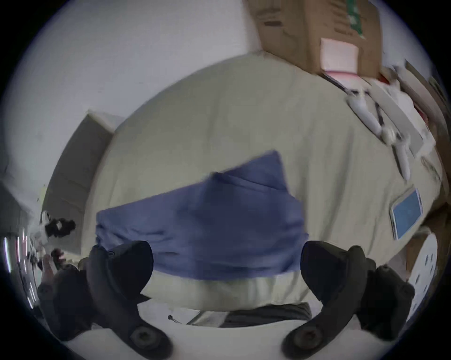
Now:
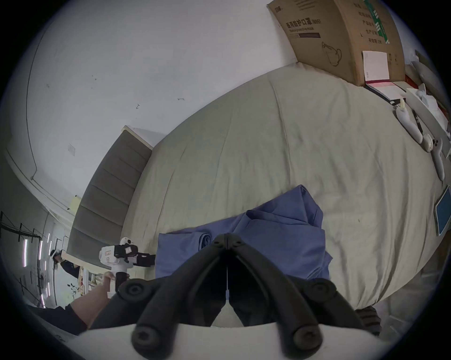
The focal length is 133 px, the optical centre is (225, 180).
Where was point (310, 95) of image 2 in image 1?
[254, 81]
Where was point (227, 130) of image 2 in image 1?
[170, 115]
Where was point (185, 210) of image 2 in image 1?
[127, 189]
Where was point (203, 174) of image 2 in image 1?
[143, 156]
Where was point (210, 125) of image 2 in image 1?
[160, 109]
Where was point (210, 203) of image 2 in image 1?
[144, 181]
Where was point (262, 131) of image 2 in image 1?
[196, 115]
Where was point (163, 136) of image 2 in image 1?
[123, 120]
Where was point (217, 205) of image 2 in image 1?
[148, 183]
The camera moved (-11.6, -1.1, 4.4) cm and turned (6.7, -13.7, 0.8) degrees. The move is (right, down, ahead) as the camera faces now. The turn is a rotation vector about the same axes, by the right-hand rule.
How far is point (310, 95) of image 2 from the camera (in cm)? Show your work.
In image 1: (254, 81)
Lens distortion: too large to triangulate
Estimated depth ~ 36.5 cm
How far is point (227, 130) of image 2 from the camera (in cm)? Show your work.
In image 1: (170, 115)
Lens distortion: too large to triangulate
Estimated depth ~ 52.0 cm
